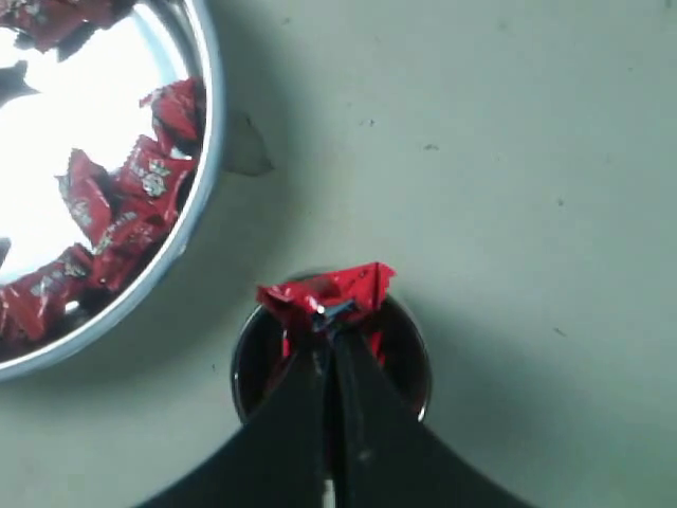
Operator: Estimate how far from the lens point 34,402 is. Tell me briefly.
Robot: Looks like 24.2 cm.
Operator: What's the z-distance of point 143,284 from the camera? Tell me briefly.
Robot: Its depth is about 20.0 cm.
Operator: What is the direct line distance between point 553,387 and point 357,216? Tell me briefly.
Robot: Somewhere around 11.9 cm.
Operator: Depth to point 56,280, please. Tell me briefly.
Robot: The camera is 21.9 cm from point 56,280.
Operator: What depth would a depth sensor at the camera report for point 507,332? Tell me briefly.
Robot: It's roughly 24.2 cm from the lens.
